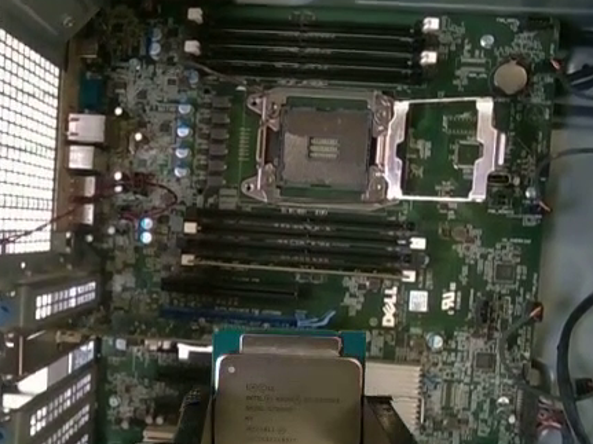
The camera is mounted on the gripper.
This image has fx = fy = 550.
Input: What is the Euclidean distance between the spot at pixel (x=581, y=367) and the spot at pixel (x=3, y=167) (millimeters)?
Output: ~381 millimeters
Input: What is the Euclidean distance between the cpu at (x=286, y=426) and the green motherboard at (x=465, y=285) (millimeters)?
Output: ~236 millimeters
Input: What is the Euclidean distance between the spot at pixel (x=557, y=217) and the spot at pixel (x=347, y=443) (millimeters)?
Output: ~281 millimeters
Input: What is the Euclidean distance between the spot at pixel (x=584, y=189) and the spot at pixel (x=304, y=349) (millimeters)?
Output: ~294 millimeters
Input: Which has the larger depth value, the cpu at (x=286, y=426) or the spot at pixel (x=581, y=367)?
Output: the spot at pixel (x=581, y=367)
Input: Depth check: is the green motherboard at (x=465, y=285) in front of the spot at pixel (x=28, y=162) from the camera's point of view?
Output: no
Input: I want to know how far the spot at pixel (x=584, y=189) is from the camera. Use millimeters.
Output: ~380 millimeters
